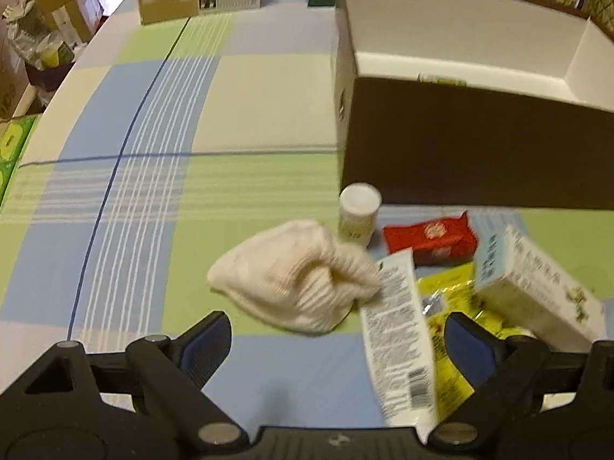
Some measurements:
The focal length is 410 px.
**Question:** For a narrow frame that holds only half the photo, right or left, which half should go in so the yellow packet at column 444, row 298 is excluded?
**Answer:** left

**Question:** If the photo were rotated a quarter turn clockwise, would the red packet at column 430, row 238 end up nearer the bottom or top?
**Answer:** bottom

